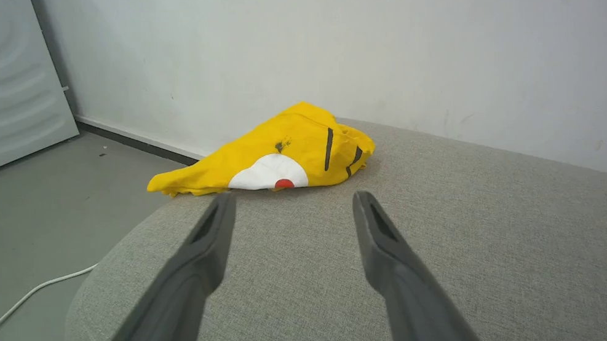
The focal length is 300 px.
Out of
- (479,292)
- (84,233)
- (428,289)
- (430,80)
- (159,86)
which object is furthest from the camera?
(159,86)

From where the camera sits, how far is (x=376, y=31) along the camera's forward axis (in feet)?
2.002

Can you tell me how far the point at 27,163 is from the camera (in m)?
1.213

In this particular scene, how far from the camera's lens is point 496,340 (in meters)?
0.214

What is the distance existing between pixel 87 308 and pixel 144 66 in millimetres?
928

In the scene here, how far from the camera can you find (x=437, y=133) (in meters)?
0.662

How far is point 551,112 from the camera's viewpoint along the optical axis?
537 mm

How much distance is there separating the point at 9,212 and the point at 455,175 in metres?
1.287

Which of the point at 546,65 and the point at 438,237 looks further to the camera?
the point at 546,65

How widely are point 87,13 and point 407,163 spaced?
120.9 cm

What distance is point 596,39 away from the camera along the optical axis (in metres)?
0.453

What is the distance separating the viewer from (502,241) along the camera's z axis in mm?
281

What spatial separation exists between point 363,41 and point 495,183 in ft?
1.351

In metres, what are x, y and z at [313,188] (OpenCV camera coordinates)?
(0.012, 0.021, 0.362)

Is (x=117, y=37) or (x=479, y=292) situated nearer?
(x=479, y=292)

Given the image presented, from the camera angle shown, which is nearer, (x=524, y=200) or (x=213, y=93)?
(x=524, y=200)

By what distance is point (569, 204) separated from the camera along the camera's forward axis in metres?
0.327

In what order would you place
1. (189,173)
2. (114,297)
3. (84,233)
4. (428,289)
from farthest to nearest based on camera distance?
(84,233) → (189,173) → (114,297) → (428,289)

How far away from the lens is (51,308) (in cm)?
67.0

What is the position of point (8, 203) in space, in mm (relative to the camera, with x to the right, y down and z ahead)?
(-1002, 112, 995)

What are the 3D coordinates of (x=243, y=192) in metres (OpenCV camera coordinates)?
(-0.073, 0.027, 0.371)

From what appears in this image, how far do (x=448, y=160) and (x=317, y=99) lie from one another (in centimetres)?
41.9

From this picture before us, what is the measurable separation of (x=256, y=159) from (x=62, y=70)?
56.21 inches
